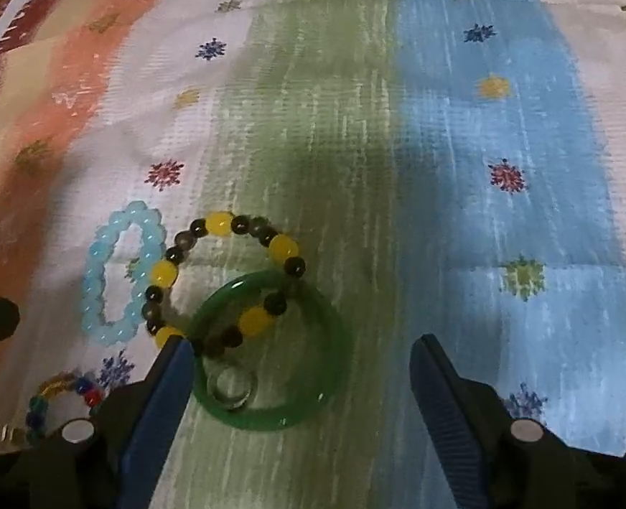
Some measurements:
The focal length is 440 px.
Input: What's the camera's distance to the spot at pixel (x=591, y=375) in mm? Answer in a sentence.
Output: The estimated depth of the spot at pixel (x=591, y=375) from the camera is 159 millimetres.
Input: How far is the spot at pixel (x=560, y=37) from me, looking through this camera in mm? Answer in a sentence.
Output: The distance from the camera to the spot at pixel (x=560, y=37) is 241 millimetres.
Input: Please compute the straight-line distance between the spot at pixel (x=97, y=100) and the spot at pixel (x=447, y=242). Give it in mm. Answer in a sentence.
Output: Going straight from the spot at pixel (x=97, y=100) to the spot at pixel (x=447, y=242) covers 271 millimetres.
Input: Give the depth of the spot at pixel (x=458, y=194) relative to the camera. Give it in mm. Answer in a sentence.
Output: Looking through the camera, the spot at pixel (x=458, y=194) is about 209 millimetres away.
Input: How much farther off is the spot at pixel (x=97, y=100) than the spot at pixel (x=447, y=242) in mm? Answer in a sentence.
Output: With the spot at pixel (x=447, y=242) set to zero depth, the spot at pixel (x=97, y=100) sits at 94 millimetres.
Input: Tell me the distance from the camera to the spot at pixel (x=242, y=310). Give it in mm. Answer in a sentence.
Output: The distance from the camera to the spot at pixel (x=242, y=310) is 199 millimetres.
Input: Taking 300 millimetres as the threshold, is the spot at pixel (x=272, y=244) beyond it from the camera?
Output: No.
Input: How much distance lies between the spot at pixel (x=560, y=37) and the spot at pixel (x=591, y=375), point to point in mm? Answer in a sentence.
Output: The spot at pixel (x=591, y=375) lies at a distance from the spot at pixel (x=560, y=37) of about 222 millimetres.
